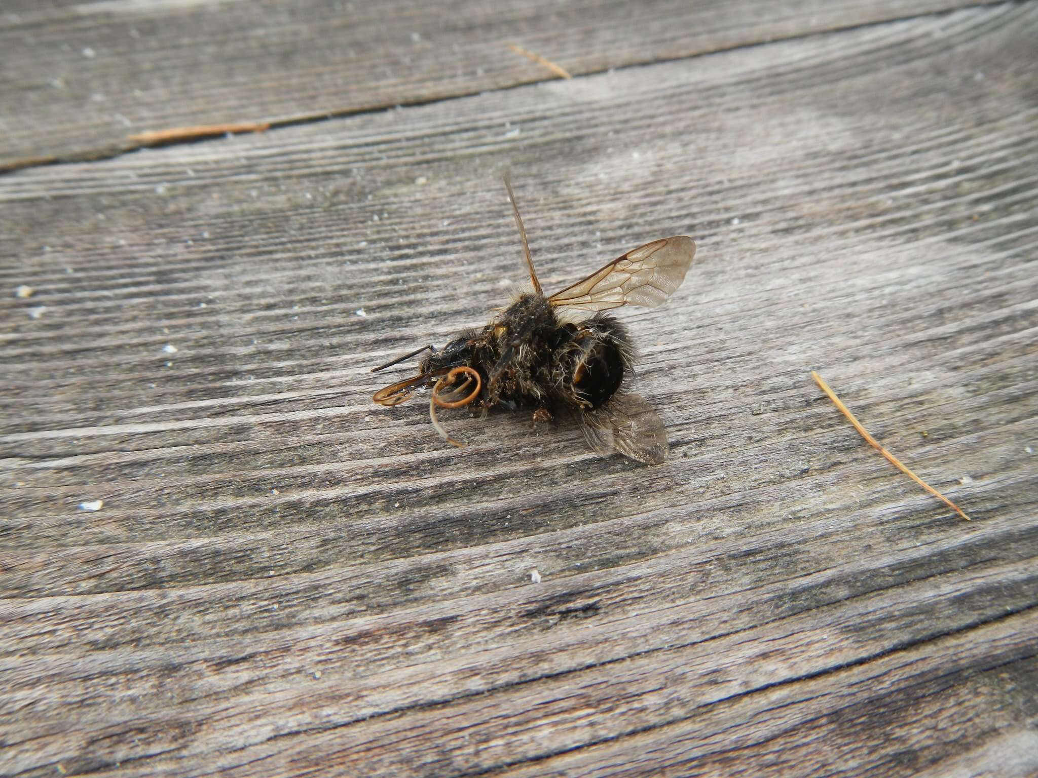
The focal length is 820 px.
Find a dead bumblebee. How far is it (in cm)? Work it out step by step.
Position in the image: (558, 352)
Edges: (384, 404), (689, 265)
Size in pixels = √((689 − 384)² + (404 − 265)²) = 335 px
True size ≈ 2.2 cm
Depth = focal length × true size ÷ size in pixels = 820 × 2.2 ÷ 335 = 5.4 cm
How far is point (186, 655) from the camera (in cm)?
4.1
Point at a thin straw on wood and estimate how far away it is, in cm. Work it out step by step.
Position in the image: (879, 447)
Edges: (811, 375), (968, 520)
Size in pixels = √((968 − 811)² + (520 − 375)²) = 214 px
True size ≈ 1.3 cm
Depth = focal length × true size ÷ size in pixels = 820 × 1.3 ÷ 214 = 5.0 cm
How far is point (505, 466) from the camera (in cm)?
5.0
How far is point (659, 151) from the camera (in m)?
0.069
